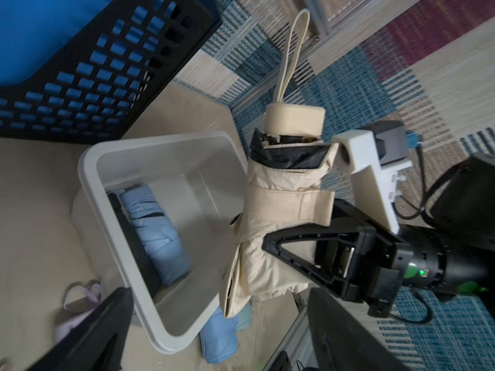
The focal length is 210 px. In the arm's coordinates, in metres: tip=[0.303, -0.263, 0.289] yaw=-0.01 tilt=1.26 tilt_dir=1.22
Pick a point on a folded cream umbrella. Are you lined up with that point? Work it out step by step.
Folded cream umbrella: pixel (282, 206)
Going straight down, the gripper lands at: (64, 326)
Offset right in the image ≈ 0.072 m
Offset up in the image ≈ 0.075 m
Image right, in the arm's axes = (cos(yaw), sin(yaw)) = (cos(-0.01), sin(-0.01)) = (1.000, -0.010)
Image up, in the arm's axes = (-sin(yaw), cos(yaw)) = (0.010, 1.000)
Move = offset right * image right + offset up * image up = 0.072 * (1.000, -0.010) + 0.075 * (0.010, 1.000) = (0.073, 0.074) m
Target = tip + move = (0.303, -0.263) + (0.073, 0.074) = (0.376, -0.189) m
Distance to move = sqrt(0.073^2 + 0.074^2) = 0.104 m
Lined up (within 0.02 m)? 0.104 >= 0.02, so no
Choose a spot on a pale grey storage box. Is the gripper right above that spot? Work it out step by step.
Pale grey storage box: pixel (88, 180)
Going straight down, the gripper lands at: (64, 326)
Offset right in the image ≈ -0.053 m (measured parallel to the ground, though from here the point appears right of the landing spot)
Offset up in the image ≈ 0.100 m
Image right, in the arm's axes = (cos(yaw), sin(yaw)) = (cos(-0.01), sin(-0.01)) = (1.000, -0.010)
Image up, in the arm's axes = (-sin(yaw), cos(yaw)) = (0.010, 1.000)
Move = offset right * image right + offset up * image up = -0.053 * (1.000, -0.010) + 0.100 * (0.010, 1.000) = (-0.052, 0.101) m
Target = tip + move = (0.303, -0.263) + (-0.052, 0.101) = (0.251, -0.162) m
Distance to move = sqrt((-0.052)^2 + 0.101^2) = 0.114 m
Lined up (within 0.02 m)? 0.114 >= 0.02, so no
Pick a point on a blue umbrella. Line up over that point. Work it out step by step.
Blue umbrella: pixel (153, 231)
Going straight down, the gripper lands at: (64, 326)
Offset right in the image ≈ 0.072 m
Offset up in the image ≈ 0.123 m
Image right, in the arm's axes = (cos(yaw), sin(yaw)) = (cos(-0.01), sin(-0.01)) = (1.000, -0.010)
Image up, in the arm's axes = (-sin(yaw), cos(yaw)) = (0.010, 1.000)
Move = offset right * image right + offset up * image up = 0.072 * (1.000, -0.010) + 0.123 * (0.010, 1.000) = (0.073, 0.122) m
Target = tip + move = (0.303, -0.263) + (0.073, 0.122) = (0.376, -0.141) m
Distance to move = sqrt(0.073^2 + 0.122^2) = 0.142 m
Lined up before moving (within 0.02 m)? 0.142 >= 0.02, so no
